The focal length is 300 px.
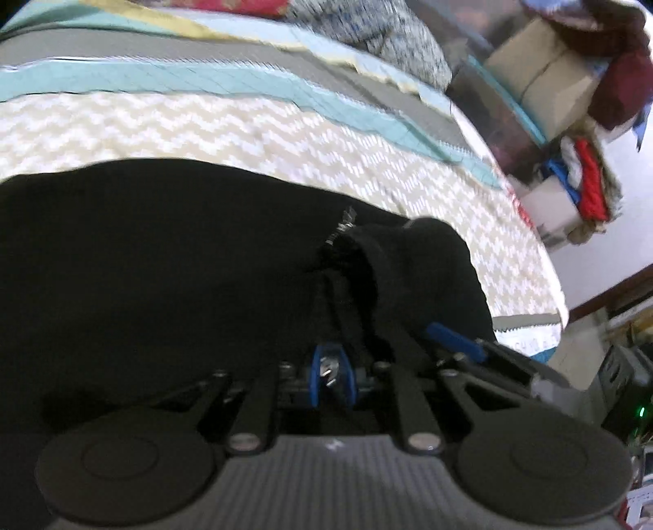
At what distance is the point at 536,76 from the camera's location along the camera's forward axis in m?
0.508

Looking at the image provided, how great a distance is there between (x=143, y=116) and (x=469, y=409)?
344 mm

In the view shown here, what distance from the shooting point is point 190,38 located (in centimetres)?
30.7

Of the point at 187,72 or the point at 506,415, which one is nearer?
the point at 506,415

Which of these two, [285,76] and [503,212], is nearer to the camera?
[285,76]

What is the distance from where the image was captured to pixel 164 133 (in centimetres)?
23.2

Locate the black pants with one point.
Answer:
(171, 261)

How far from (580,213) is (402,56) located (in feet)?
1.873

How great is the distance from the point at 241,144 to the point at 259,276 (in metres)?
0.158

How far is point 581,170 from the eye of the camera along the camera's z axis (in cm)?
51.5

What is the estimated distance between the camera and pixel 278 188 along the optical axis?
227mm

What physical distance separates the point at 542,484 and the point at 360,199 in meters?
0.283

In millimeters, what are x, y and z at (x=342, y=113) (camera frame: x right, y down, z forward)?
(9, -228, 373)

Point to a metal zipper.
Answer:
(340,228)

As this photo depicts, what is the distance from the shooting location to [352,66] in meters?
0.483

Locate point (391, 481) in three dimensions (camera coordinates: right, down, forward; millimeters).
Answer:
(11, 38, 48)

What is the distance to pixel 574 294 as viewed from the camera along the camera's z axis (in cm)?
140.6
